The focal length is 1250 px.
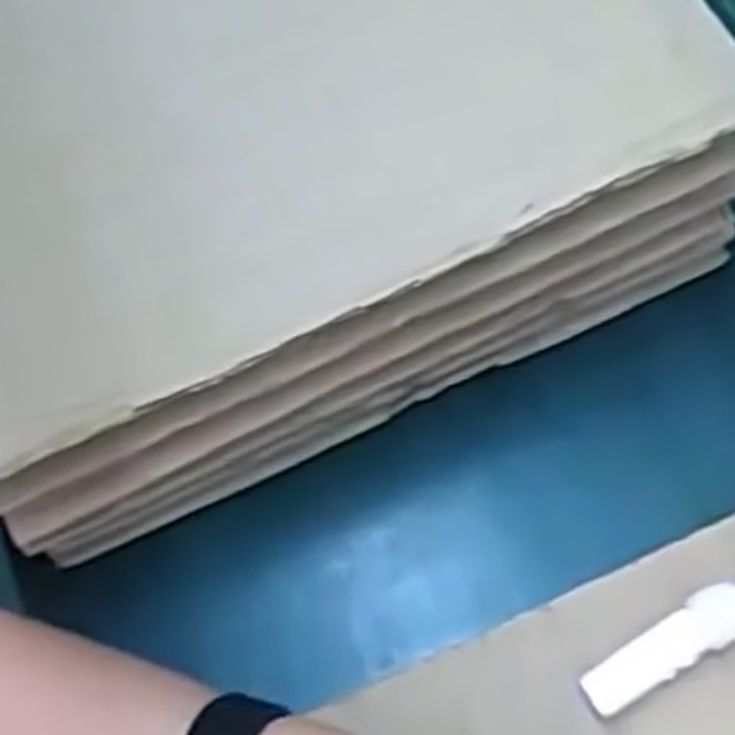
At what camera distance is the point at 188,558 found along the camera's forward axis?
0.491 metres

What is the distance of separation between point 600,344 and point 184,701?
21.6 centimetres

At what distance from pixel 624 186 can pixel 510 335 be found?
0.086 m

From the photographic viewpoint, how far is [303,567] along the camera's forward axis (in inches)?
19.20

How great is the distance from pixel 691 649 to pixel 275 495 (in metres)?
0.167

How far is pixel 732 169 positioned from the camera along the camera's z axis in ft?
1.437

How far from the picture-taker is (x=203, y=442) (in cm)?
44.4

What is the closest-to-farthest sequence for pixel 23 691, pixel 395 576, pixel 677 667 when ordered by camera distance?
pixel 23 691 → pixel 677 667 → pixel 395 576

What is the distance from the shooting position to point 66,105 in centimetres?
59.7

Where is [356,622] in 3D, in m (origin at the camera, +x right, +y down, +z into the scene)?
(-0.004, 0.095, 0.478)

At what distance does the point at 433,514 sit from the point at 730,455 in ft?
0.386

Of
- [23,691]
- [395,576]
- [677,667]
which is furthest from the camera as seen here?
[395,576]

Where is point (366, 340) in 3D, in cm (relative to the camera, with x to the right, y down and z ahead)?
(0.0, -0.9, 43.3)

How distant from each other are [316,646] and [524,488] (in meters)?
0.101

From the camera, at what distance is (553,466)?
49.7cm

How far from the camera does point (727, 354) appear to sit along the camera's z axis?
0.499m

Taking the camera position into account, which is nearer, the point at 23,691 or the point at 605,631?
the point at 23,691

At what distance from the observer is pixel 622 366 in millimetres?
504

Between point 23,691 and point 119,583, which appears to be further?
point 119,583

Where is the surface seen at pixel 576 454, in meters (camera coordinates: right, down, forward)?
(0.083, 0.034, 0.498)

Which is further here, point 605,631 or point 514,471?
point 514,471

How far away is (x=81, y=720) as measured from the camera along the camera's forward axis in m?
0.399

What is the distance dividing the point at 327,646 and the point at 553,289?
15.6 cm
